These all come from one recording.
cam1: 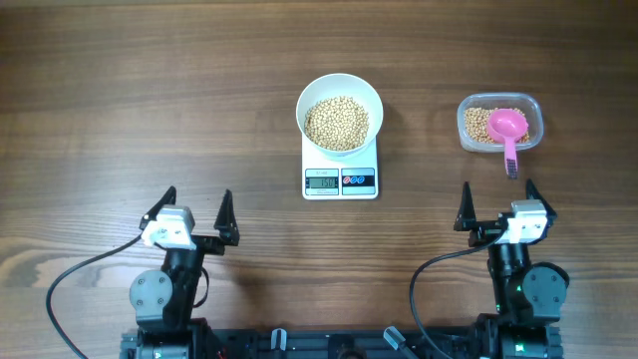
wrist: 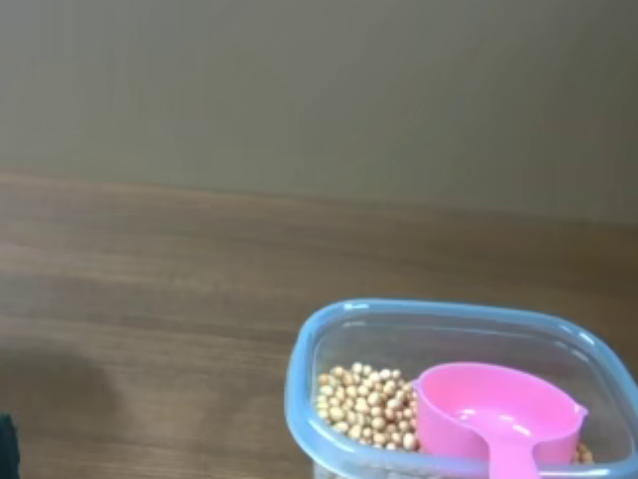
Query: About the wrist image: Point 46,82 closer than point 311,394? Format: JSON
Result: {"answer": false}
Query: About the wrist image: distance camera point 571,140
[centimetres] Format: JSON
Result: {"answer_cm": 60.8}
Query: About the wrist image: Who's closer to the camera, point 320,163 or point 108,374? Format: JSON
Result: {"answer": "point 108,374"}
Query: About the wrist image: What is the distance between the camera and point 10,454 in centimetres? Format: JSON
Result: {"answer_cm": 9.6}
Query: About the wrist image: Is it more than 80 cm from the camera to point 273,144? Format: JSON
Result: {"answer": false}
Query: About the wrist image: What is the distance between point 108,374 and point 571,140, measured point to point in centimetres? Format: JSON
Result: {"answer_cm": 46.3}
